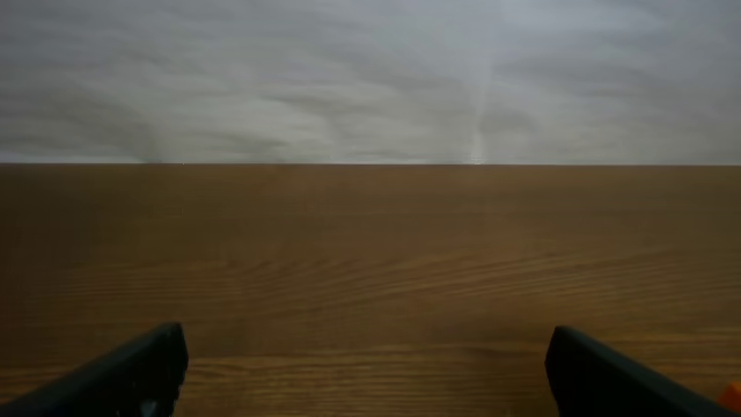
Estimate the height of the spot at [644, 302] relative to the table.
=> Approximately 0 mm.
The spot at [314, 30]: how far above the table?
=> Approximately 207 mm.
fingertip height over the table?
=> Approximately 177 mm.
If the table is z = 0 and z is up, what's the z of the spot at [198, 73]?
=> Approximately 143 mm.
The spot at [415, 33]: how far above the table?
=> Approximately 208 mm.
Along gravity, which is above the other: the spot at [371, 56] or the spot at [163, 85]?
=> The spot at [371, 56].
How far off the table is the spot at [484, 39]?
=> Approximately 204 mm.
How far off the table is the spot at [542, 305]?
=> Approximately 0 mm.
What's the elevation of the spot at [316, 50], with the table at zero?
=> Approximately 180 mm.
